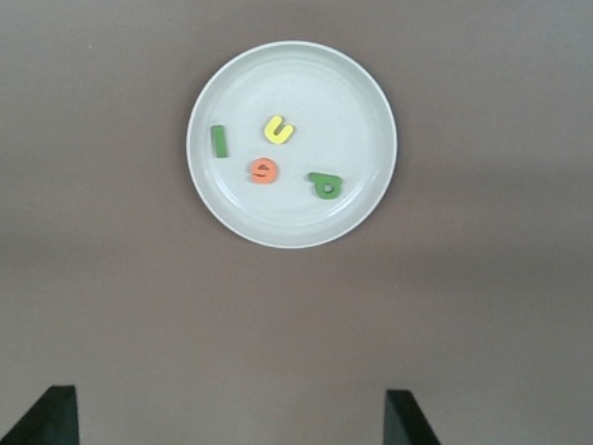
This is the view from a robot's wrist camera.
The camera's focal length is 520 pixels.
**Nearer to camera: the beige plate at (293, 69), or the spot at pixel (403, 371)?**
the beige plate at (293, 69)

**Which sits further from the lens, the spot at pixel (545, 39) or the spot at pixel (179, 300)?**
the spot at pixel (179, 300)

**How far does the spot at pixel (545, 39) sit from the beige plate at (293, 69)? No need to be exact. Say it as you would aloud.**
twenty-three centimetres

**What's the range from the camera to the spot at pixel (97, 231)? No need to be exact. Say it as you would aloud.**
fifty-four centimetres

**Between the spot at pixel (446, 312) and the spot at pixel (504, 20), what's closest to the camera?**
the spot at pixel (504, 20)

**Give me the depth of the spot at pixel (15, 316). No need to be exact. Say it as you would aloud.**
fifty-seven centimetres

